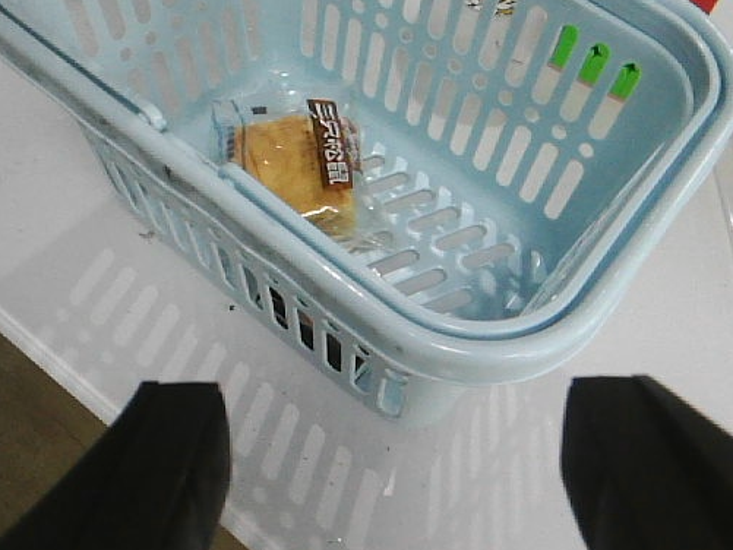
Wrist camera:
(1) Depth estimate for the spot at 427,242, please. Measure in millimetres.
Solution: about 471 millimetres
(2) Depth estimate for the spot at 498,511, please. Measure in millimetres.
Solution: about 401 millimetres
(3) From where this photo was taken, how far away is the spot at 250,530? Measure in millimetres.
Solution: about 385 millimetres
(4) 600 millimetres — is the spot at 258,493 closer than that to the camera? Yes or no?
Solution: yes
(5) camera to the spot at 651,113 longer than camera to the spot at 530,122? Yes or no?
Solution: no
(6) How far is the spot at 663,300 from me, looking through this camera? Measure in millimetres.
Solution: about 475 millimetres
